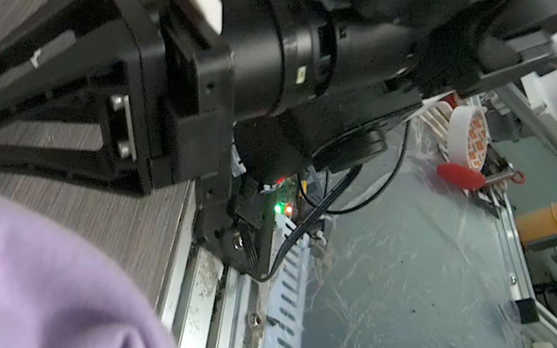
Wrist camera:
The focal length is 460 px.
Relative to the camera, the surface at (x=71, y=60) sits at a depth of 14 cm.
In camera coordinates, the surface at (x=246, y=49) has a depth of 17 cm.
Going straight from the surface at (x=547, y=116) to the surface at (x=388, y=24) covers 114 cm.
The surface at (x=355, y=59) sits 20 cm from the camera.
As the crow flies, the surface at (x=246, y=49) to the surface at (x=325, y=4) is 4 cm.
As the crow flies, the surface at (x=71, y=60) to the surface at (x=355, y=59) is 12 cm.
